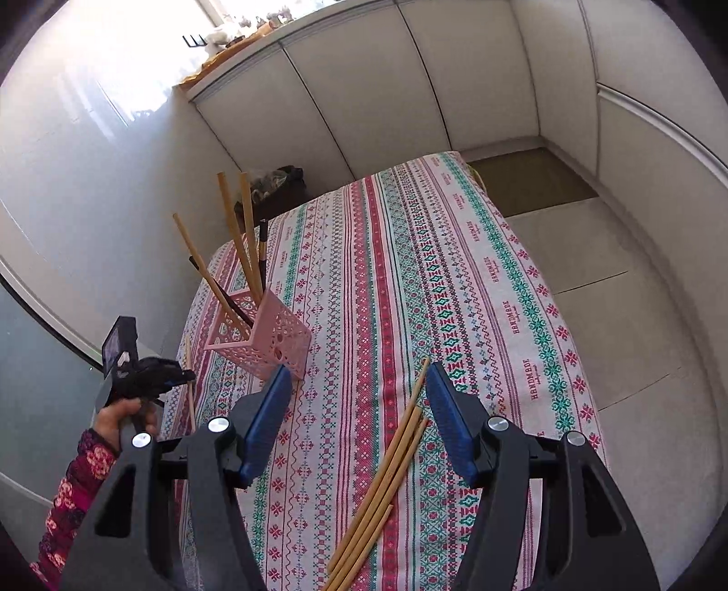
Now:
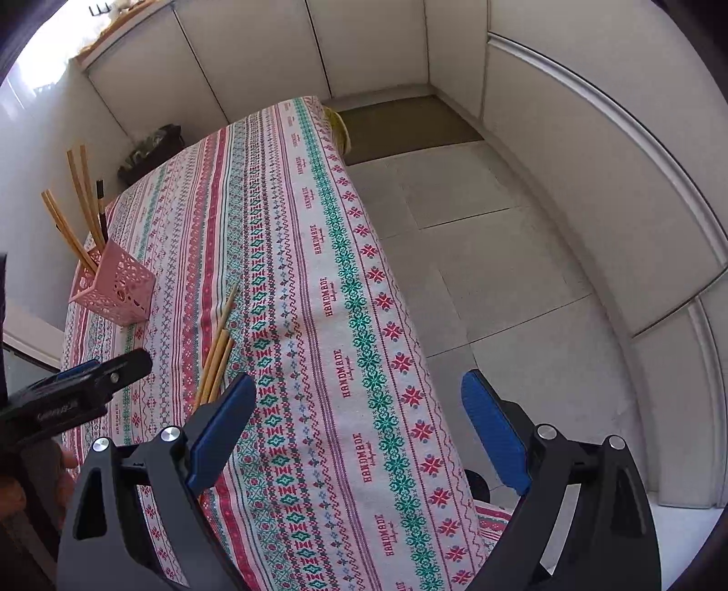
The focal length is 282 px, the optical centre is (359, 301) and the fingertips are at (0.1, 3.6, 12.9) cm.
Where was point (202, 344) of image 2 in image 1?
[385, 418]
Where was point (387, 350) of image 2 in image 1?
[583, 431]
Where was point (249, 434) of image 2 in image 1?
[438, 514]
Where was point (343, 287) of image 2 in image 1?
[545, 370]
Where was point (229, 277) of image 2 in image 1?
[416, 349]
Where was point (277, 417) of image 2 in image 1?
[473, 497]
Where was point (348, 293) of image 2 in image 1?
[550, 377]
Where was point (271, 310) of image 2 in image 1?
[474, 390]
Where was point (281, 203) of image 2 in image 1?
[464, 272]
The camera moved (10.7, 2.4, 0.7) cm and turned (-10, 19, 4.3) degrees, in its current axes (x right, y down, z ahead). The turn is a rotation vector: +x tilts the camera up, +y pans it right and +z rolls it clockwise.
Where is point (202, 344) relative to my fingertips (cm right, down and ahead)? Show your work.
Match in image 1: (385, 418)
Lens distortion: too large to triangulate
Estimated depth ≈ 25.9 cm
Right of the camera ≈ -16.3 cm
Down from the camera ≈ 4.5 cm
From the fingertips = (right, down, depth) - fingertips = (-16.3, 4.5, 25.9) - (0.1, 3.6, 12.9) = (-16.4, 0.9, 13.0) cm
Would closing now pinch that exact spot? no
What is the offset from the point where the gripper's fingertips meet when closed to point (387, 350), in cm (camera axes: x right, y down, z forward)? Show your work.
Match in image 1: (583, 431)
Lens distortion: too large to triangulate
Estimated depth ≈ 22.3 cm
Right of the camera = (x - centre x) * depth / focal length = (387 - 359) * 22.3 / 282 = 2.2 cm
Down from the camera = (y - centre y) * depth / focal length = (350 - 301) * 22.3 / 282 = 3.9 cm
From the fingertips = (right, down, depth) - fingertips = (2.2, 3.9, 22.3) - (0.1, 3.6, 12.9) = (2.1, 0.3, 9.4) cm
Would closing now pinch that exact spot? no
